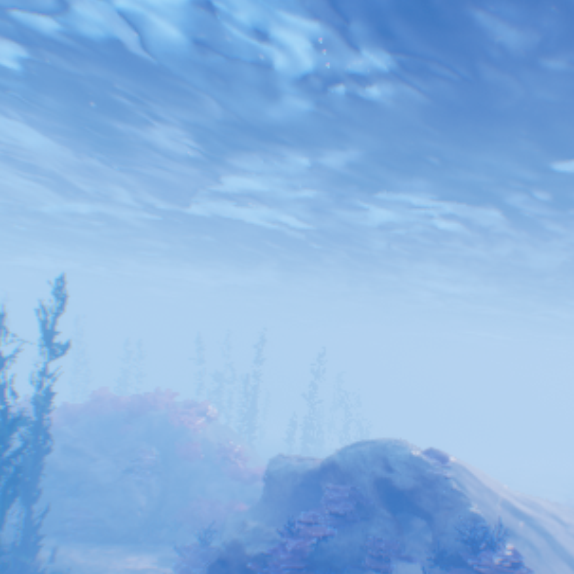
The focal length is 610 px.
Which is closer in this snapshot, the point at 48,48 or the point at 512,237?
the point at 48,48

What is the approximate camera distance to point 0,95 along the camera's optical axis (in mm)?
19359

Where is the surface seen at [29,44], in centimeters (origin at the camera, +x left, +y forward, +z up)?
(562, 1590, 526)

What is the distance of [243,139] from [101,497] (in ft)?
40.0

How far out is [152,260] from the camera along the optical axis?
45.3 metres

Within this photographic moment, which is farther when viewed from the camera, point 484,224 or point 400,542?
point 484,224

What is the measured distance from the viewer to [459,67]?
13036 mm

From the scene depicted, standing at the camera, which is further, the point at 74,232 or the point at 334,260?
the point at 74,232

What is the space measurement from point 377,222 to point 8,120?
13254 mm

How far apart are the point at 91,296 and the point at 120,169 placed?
6138 cm

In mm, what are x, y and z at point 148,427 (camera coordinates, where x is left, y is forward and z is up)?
(5153, 23717, -5532)

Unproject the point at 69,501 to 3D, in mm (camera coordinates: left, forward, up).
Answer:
(7009, 20249, -7145)

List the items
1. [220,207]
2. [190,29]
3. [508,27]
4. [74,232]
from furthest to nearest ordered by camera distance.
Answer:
[74,232]
[220,207]
[190,29]
[508,27]

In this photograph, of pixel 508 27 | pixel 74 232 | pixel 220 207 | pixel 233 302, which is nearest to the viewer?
pixel 508 27

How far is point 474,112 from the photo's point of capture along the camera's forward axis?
14802 millimetres

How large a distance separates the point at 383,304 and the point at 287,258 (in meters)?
16.0

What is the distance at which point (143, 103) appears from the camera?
18.0 meters

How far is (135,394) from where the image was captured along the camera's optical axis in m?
24.4

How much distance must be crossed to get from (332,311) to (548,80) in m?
49.1

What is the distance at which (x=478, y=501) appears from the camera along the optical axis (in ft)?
42.0

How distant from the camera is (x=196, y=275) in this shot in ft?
163

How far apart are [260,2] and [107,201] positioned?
1914 centimetres

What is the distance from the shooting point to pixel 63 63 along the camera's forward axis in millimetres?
16534
